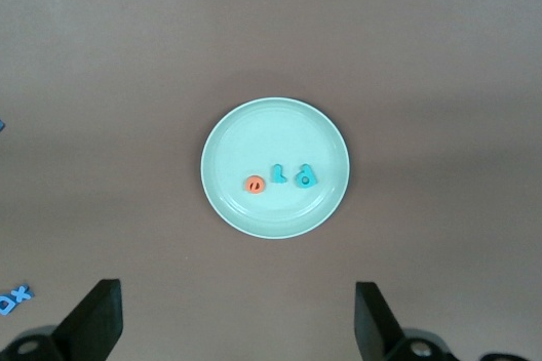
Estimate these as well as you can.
Question: need width of the blue plate
(Unit: mm) Just the number.
Answer: 199

